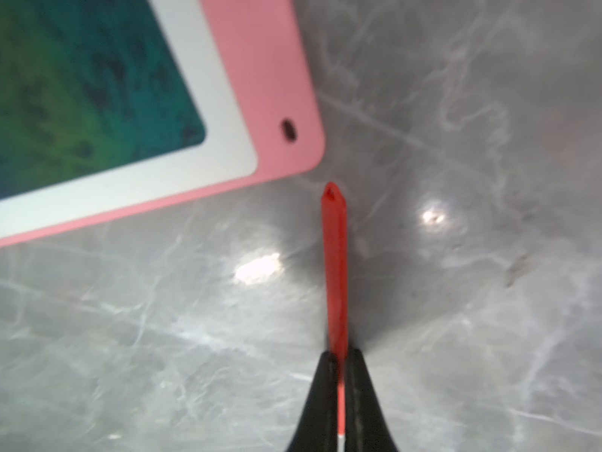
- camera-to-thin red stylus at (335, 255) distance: 6.9 centimeters
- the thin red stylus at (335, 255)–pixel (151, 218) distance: 4.8 centimeters
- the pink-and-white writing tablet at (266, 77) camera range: 4.8 centimeters
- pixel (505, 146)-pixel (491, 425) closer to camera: pixel (505, 146)
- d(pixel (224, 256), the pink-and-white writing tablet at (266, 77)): 4.4 centimeters
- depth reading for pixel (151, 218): 6.8 centimeters
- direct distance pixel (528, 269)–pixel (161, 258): 10.5 centimeters
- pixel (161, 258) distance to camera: 7.5 centimeters
